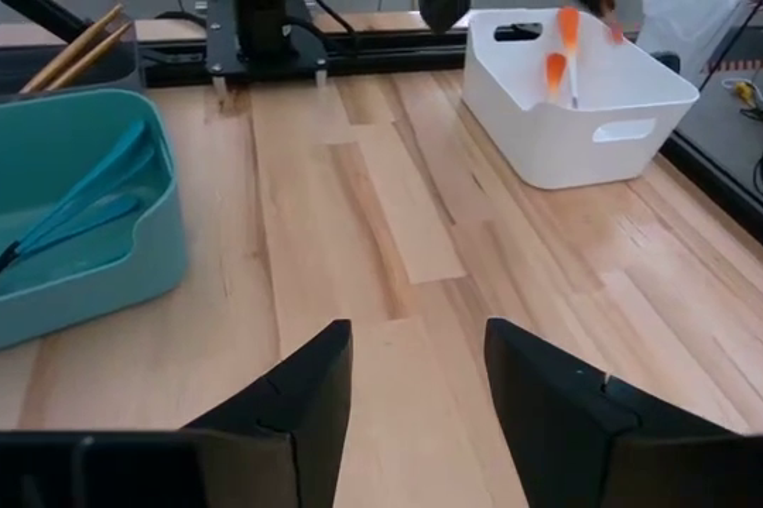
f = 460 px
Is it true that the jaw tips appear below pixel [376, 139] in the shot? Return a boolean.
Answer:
True.
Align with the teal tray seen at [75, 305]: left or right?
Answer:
Left!
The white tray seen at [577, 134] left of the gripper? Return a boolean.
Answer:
False
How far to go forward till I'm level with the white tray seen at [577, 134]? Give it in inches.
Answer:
11 in along the approach axis.
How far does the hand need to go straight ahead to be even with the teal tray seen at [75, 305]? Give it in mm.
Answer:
Roughly 136 mm.
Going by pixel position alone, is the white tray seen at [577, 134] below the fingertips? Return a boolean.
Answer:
False.
